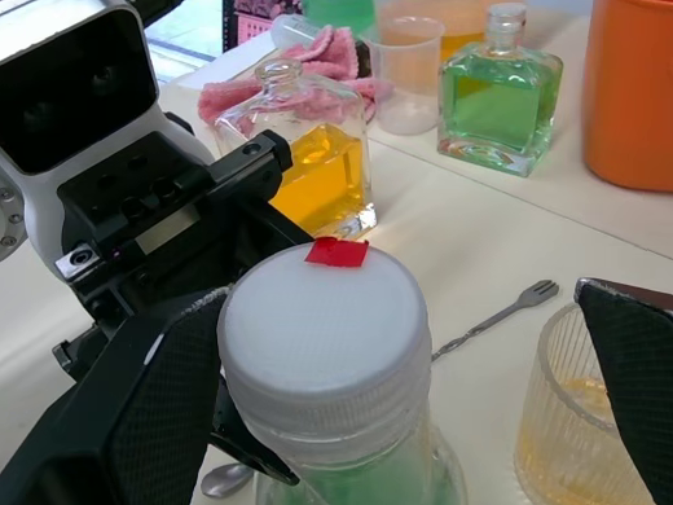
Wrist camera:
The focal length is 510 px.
In terms of distance to the camera, between the square bottle near (311, 152) and pixel (152, 83) the larger belongs to the square bottle near (311, 152).
Between pixel (294, 304) and pixel (285, 153), the object deeper in the scene is pixel (285, 153).
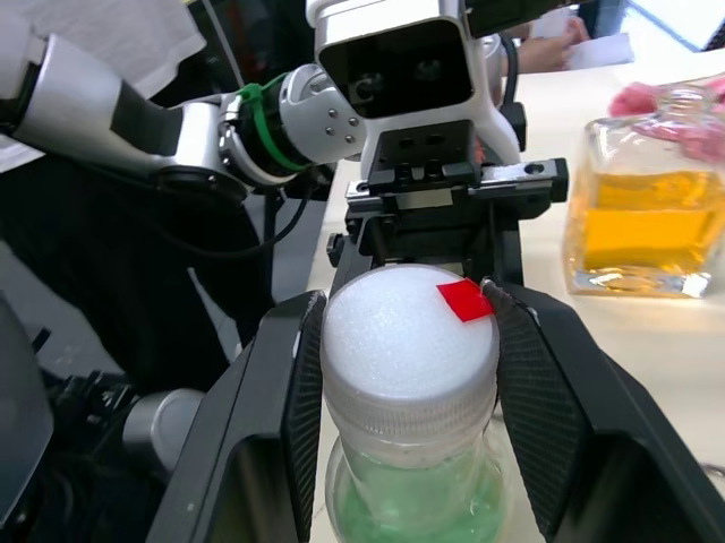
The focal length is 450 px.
In terms of distance to the camera, between pixel (416, 404) and pixel (658, 234) the larger belongs to pixel (658, 234).
Between the square bottle near (634, 221) and pixel (299, 472), the object deeper in the scene is the square bottle near (634, 221).
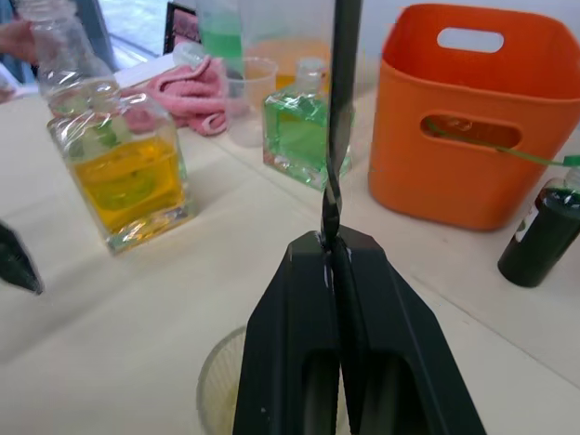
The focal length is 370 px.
In terms of distance to the camera, between pixel (134, 112) and pixel (249, 333) the larger belongs to pixel (134, 112).
Between the square bottle near (129, 176) and pixel (280, 100), the object deeper in the scene is pixel (280, 100).
